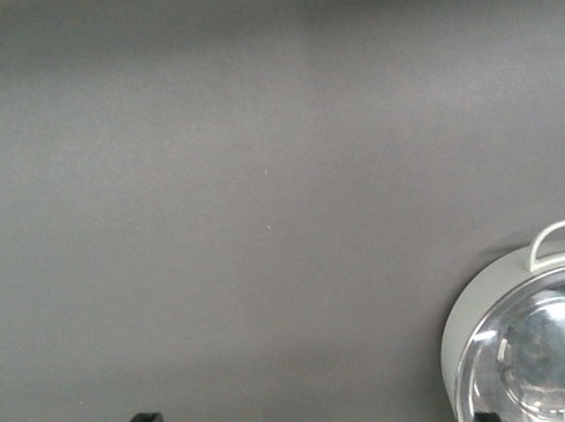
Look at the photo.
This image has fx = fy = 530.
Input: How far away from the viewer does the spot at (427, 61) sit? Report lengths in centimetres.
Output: 54.9 centimetres
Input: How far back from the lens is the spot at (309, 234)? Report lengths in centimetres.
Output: 58.6 centimetres
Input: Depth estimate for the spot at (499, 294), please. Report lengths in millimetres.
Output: 435 millimetres
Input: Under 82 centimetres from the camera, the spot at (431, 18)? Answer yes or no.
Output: yes
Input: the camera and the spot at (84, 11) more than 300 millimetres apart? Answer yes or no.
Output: yes
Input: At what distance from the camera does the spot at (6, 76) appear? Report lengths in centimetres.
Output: 64.9 centimetres
